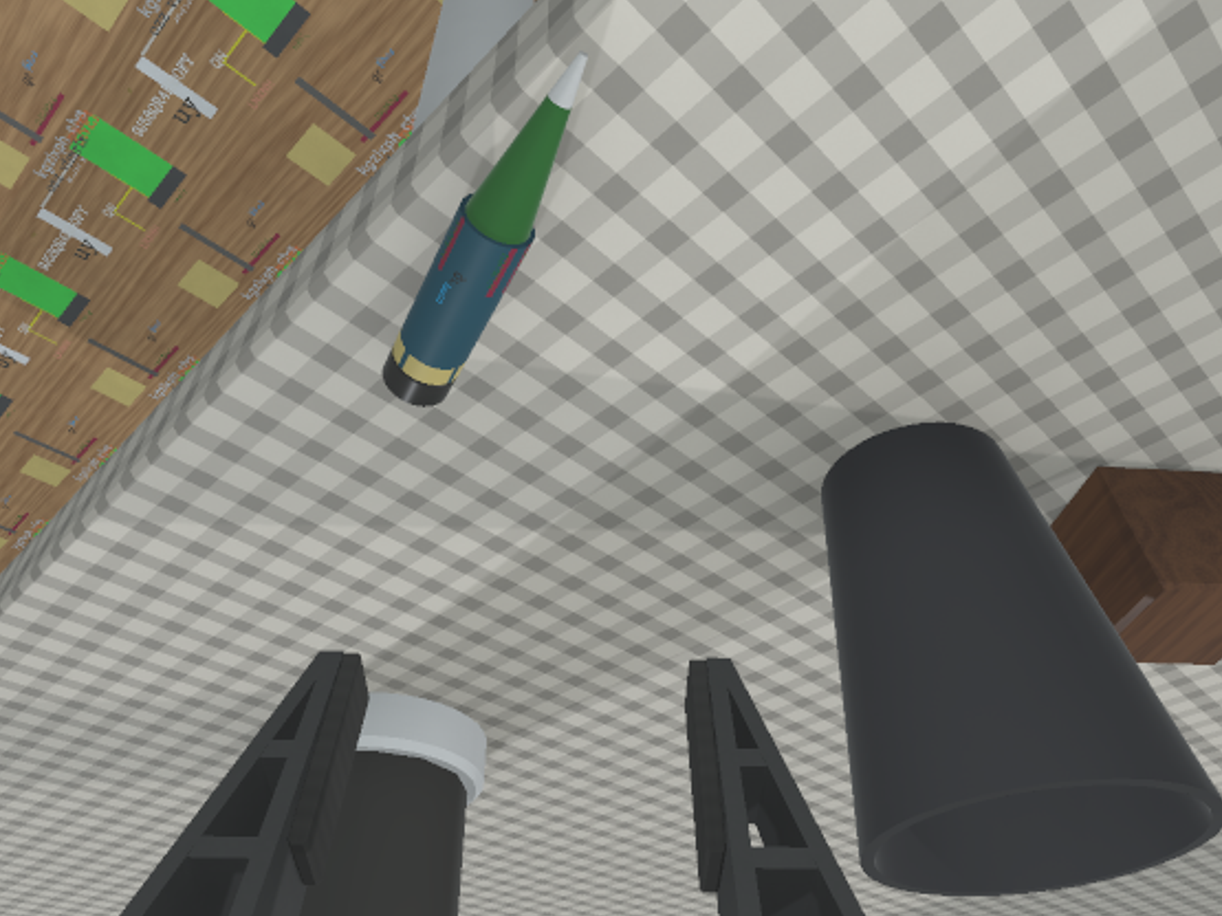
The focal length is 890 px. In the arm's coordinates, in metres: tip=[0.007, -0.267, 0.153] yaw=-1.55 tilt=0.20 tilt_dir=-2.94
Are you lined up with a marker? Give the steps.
Marker: pixel (478, 256)
Spot straight below the gripper: (540, 266)
Offset right in the picture ≈ -0.012 m
Offset up in the picture ≈ 0.015 m
Picture right, in the arm's axes = (cos(yaw), sin(yaw)) = (cos(-1.55), sin(-1.55)) = (0.021, -1.000)
Picture up, in the arm's axes = (-sin(yaw), cos(yaw)) = (1.000, 0.021)
Move = offset right × picture right + offset up × picture up = -0.012 × (0.021, -1.000) + 0.015 × (1.000, 0.021) = (0.015, 0.012) m
New position = tip + move = (0.007, -0.267) + (0.015, 0.012) = (0.022, -0.255) m
Length of the move = √(0.015² + 0.012²) = 0.019 m
Lined up (within 0.02 m)? 0.019 < 0.02, so yes
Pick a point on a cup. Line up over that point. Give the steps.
Cup: pixel (989, 685)
Spot straight below the gripper: (540, 266)
Offset right in the picture ≈ 0.090 m
Offset up in the picture ≈ -0.047 m
Picture right, in the arm's axes = (cos(yaw), sin(yaw)) = (cos(-1.55), sin(-1.55)) = (0.021, -1.000)
Picture up, in the arm's axes = (-sin(yaw), cos(yaw)) = (1.000, 0.021)
Move = offset right × picture right + offset up × picture up = 0.090 × (0.021, -1.000) + (-0.047) × (1.000, 0.021) = (-0.045, -0.091) m
New position = tip + move = (0.007, -0.267) + (-0.045, -0.091) = (-0.038, -0.358) m
Length of the move = √((-0.045)² + (-0.091)²) = 0.102 m
Already lined up (within 0.02 m)? 0.102 ≥ 0.02, so no
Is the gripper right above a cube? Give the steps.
Cube: pixel (1176, 560)
Spot straight below the gripper: (540, 266)
Offset right in the picture ≈ 0.163 m
Offset up in the picture ≈ -0.071 m
Picture right, in the arm's axes = (cos(yaw), sin(yaw)) = (cos(-1.55), sin(-1.55)) = (0.021, -1.000)
Picture up, in the arm's axes = (-sin(yaw), cos(yaw)) = (1.000, 0.021)
Move = offset right × picture right + offset up × picture up = 0.163 × (0.021, -1.000) + (-0.071) × (1.000, 0.021) = (-0.068, -0.164) m
New position = tip + move = (0.007, -0.267) + (-0.068, -0.164) = (-0.061, -0.431) m
Length of the move = √((-0.068)² + (-0.164)²) = 0.178 m
Lined up (within 0.02 m)? 0.178 ≥ 0.02, so no
